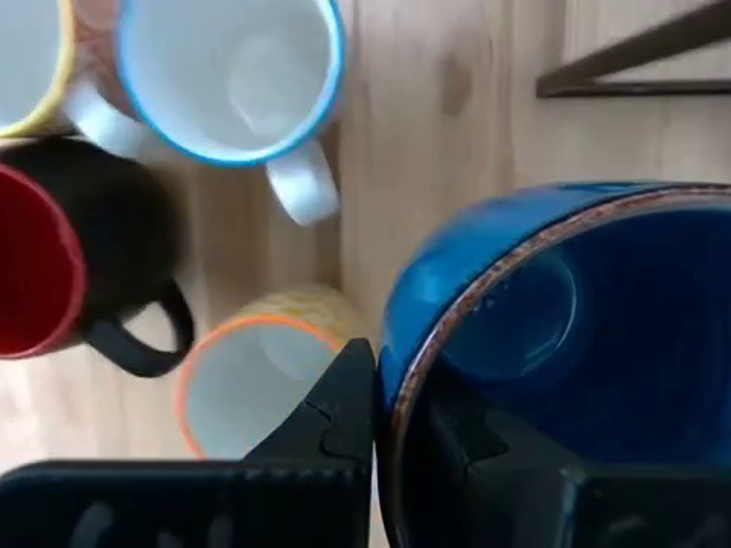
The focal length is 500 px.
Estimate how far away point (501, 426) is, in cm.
6.8
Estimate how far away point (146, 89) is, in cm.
18.7
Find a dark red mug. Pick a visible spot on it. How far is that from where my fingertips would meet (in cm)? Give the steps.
Where the fingertips would meet: pixel (390, 364), depth ≈ 11.0 cm
Dark red mug: pixel (38, 238), depth ≈ 25.7 cm
Forward = object depth - fingertip depth = 25.7 - 11.0 = 14.7 cm
Right of the fingertips ≈ -17.1 cm
Down from the fingertips ≈ -4.0 cm
Straight-line distance = √(forward² + right² + down²) = √(14.7² + (-17.1)² + (-4.0)²) = 22.9 cm
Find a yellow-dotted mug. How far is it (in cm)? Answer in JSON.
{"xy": [258, 363], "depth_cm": 21.9}
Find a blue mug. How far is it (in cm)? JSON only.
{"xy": [617, 302], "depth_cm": 13.6}
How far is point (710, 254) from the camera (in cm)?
10.9
